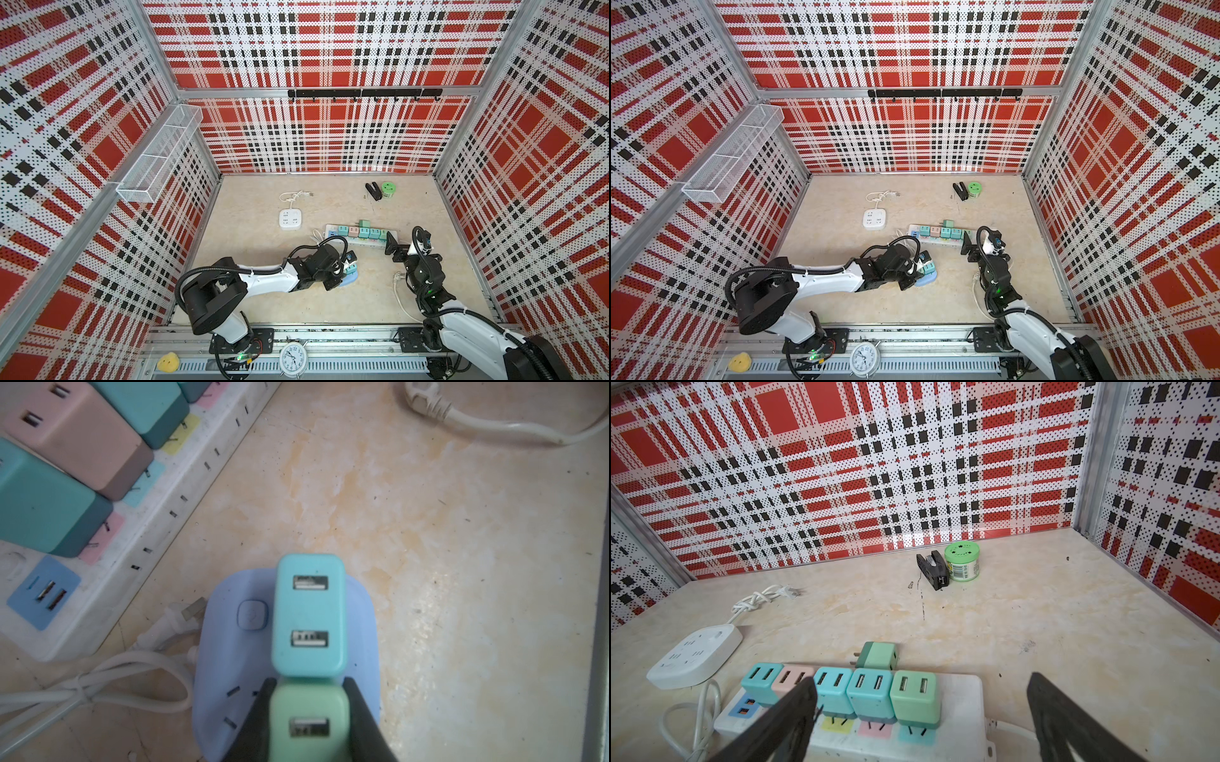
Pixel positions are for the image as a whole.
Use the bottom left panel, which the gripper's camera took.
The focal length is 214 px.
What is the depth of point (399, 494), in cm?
16.7
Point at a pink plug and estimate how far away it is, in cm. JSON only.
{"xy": [75, 431], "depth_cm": 10.6}
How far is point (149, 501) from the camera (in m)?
0.140
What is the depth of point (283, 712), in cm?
6.7
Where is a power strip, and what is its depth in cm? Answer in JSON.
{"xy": [184, 474], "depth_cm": 14.7}
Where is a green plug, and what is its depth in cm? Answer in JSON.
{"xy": [308, 721], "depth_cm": 6.7}
